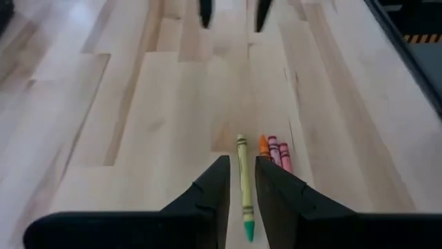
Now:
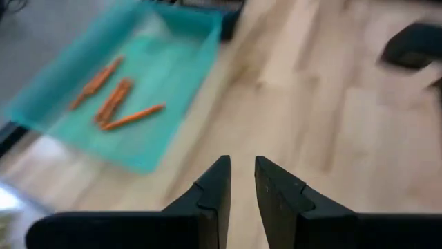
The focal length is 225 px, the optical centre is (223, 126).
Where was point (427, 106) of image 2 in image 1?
[231, 48]
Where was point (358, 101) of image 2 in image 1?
[156, 64]
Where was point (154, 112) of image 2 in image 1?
out of view
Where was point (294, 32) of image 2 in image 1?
[86, 11]
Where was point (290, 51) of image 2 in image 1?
[78, 33]
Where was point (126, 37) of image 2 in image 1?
out of view
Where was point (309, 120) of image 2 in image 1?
[93, 104]
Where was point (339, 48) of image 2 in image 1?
[138, 15]
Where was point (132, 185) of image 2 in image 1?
out of view
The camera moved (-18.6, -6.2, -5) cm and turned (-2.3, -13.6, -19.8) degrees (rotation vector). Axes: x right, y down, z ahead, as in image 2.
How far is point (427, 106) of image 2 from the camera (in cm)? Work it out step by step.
Same point in image 1: (231, 48)
Lens distortion: small
Corrected for the turn = (231, 48) rotated by (2.3, 13.6, 19.8) degrees = (315, 51)
Parallax in x = 315 − 427 = -112 px
Pixels from centre = 315 − 223 = 92 px
Depth = (focal length × move right − pixels from centre × move ahead) / parallax = (225 × (-18.6) − 92 × (-5)) / (-112) = (-4185 − (-460)) / (-112) = -3725 / (-112) = 33.3 cm
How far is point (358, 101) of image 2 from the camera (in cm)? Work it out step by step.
Same point in image 1: (156, 64)
Lens distortion: small
Corrected for the turn = (156, 64) rotated by (2.3, 13.6, 19.8) degrees = (235, 47)
Parallax in x = 235 − 358 = -123 px
Pixels from centre = 235 − 223 = 12 px
Depth = (focal length × move right − pixels from centre × move ahead) / parallax = (225 × (-18.6) − 12 × (-5)) / (-123) = (-4185 − (-60)) / (-123) = -4125 / (-123) = 33.5 cm
